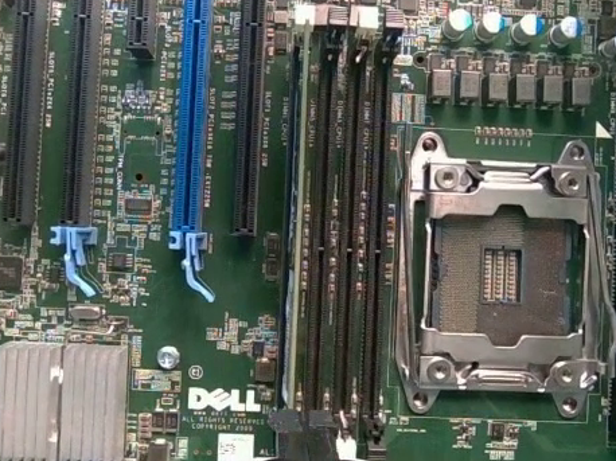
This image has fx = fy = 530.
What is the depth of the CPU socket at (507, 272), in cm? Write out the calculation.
Real span ≈ 8.4 cm
Edges: (504, 390), (510, 161)
Apparent span = √((510 − 504)² + (390 − 161)²) = 229 px
Distance from the camera = focal length × real span ÷ apparent span = 530 × 8.4 ÷ 229 = 19.4 cm
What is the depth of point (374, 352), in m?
0.193
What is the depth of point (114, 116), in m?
0.197
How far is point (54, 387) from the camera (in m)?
0.186
